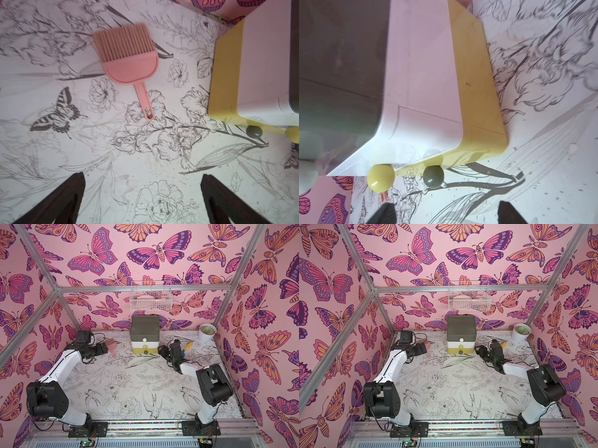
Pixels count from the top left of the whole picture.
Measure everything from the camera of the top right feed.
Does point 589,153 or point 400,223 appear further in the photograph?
point 400,223

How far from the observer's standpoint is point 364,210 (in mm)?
489

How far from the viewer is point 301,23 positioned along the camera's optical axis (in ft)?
0.278

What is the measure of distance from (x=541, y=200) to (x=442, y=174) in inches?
4.54

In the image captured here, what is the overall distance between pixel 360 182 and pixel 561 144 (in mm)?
608

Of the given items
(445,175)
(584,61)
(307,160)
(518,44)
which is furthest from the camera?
(445,175)

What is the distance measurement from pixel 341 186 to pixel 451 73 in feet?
2.406

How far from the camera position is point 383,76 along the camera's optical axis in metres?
0.107

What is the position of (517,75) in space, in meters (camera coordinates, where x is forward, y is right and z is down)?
(0.205, 0.082, -0.040)

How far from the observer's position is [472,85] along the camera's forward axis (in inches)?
7.07

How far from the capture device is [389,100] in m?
0.104

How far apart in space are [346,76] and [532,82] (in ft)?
0.583

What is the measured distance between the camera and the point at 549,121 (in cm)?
16.8

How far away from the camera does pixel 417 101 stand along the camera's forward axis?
0.390ft

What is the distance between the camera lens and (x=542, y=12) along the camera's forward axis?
19.9cm

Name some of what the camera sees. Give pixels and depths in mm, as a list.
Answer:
- yellow knob (380, 181): 176 mm
- grey knob (433, 176): 217 mm

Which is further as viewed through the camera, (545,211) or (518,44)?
(518,44)

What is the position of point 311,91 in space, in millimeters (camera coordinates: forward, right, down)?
(78, -64, -9)
